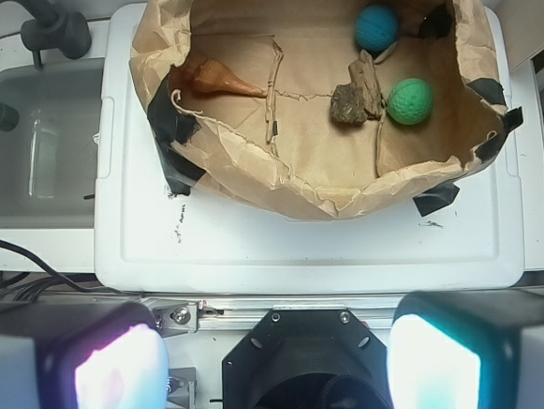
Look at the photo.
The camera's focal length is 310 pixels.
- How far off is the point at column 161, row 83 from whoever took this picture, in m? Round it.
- 0.17 metres.
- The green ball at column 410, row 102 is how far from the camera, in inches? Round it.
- 10 inches.
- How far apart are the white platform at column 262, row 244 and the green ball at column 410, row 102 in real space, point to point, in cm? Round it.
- 18 centimetres.
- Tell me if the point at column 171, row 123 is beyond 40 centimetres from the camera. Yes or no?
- No.
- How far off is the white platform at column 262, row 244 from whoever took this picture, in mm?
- 289 millimetres.
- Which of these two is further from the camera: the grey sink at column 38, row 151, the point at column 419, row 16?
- The grey sink at column 38, row 151.
